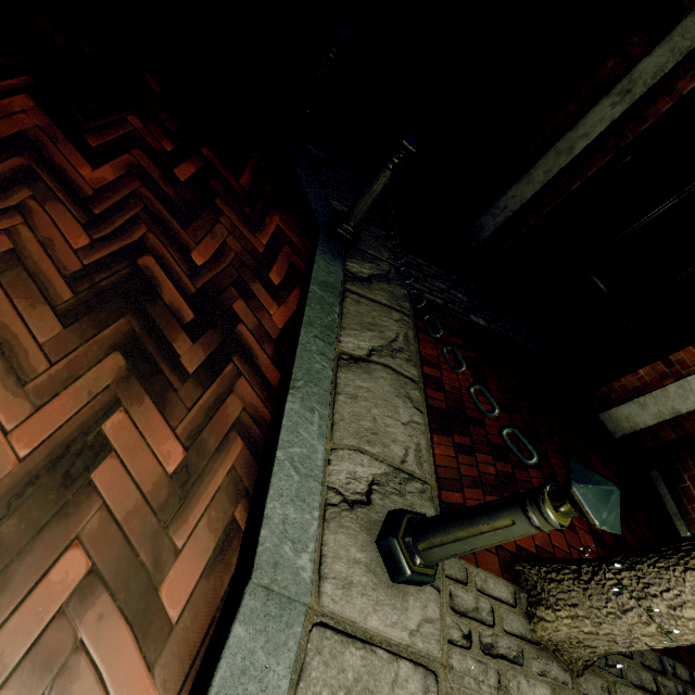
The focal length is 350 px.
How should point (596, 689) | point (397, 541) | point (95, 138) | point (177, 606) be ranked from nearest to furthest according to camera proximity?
point (177, 606) → point (397, 541) → point (596, 689) → point (95, 138)

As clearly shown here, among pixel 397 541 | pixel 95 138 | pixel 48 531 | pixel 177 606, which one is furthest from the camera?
pixel 95 138

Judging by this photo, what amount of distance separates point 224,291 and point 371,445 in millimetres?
1219

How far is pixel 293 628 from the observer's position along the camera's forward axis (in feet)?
3.76

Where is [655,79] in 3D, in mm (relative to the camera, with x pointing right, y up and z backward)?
(3212, 2792, -3625)

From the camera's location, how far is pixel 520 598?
5.87 ft

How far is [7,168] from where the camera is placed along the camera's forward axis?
1681mm

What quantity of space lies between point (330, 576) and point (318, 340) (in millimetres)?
1140

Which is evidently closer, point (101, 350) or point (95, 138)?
point (101, 350)

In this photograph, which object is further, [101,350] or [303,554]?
[101,350]

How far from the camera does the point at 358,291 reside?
258 cm

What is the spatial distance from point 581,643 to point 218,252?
9.32 feet

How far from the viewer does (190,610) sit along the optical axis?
3.81 feet

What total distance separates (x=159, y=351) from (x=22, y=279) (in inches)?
23.1

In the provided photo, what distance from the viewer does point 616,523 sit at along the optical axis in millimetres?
955

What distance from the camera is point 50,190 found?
5.75 ft

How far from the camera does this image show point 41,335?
53.7 inches

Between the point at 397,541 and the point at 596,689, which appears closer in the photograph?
the point at 397,541

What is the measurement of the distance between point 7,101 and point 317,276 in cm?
193

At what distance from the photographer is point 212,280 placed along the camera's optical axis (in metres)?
2.04

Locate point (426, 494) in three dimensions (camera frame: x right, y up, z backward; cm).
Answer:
(41, -77, -182)

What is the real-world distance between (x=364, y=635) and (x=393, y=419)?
0.99 m

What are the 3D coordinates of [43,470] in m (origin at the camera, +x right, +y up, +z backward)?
(-1.00, -0.41, -1.15)
